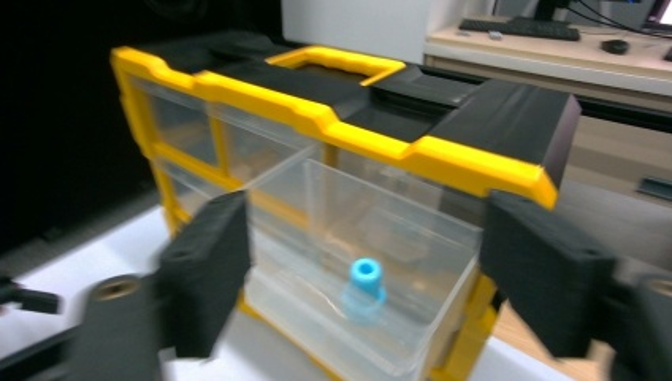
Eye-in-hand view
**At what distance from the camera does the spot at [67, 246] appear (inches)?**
52.5

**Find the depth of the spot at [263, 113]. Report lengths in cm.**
24.6

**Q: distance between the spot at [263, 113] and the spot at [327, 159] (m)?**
0.057

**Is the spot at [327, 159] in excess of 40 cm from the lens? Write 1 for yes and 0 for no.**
0

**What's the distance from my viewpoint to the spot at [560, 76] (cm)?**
112.1

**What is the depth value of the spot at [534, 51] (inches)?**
46.0

